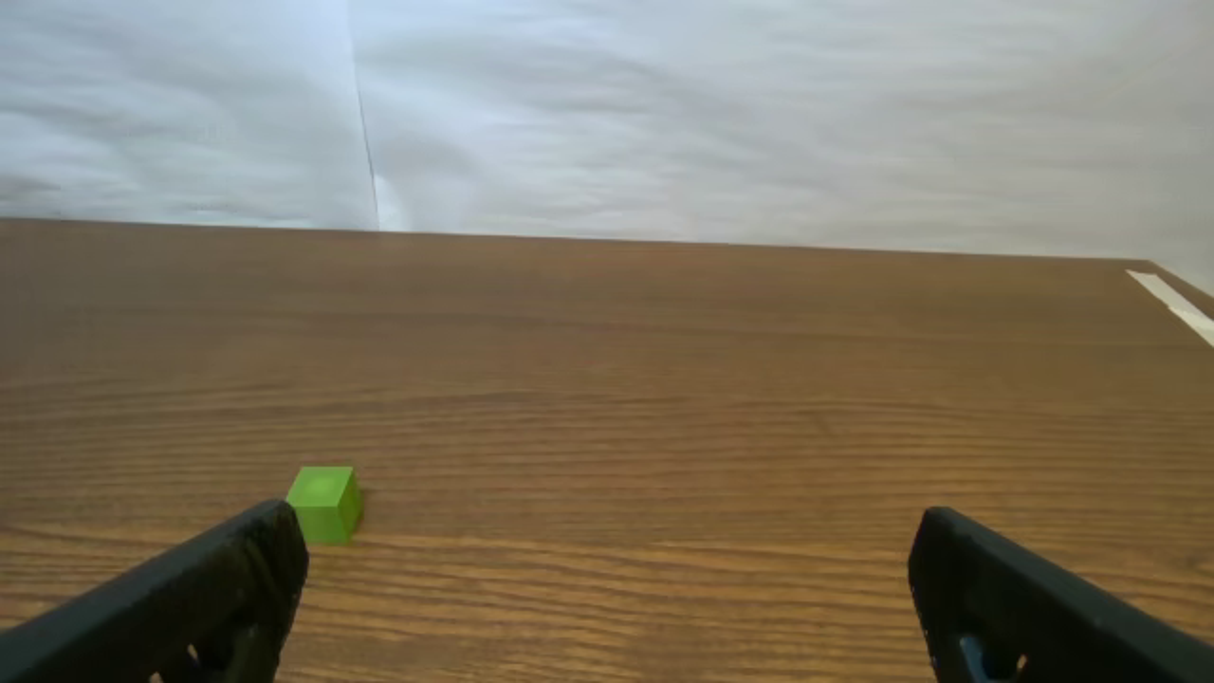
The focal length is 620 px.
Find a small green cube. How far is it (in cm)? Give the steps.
Position in the image: (327, 496)
Opposite edges: (324, 467), (324, 541)
Apparent size = 541 - 467 = 74 px
True size ≈ 3.6 cm
Distance = focal length × true size / apparent size = 620 × 3.6 / 74 = 30.2 cm
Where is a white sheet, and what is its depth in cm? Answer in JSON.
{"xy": [183, 122], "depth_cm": 57.9}
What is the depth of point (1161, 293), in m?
0.57
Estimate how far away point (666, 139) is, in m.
0.58
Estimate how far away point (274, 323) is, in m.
0.48
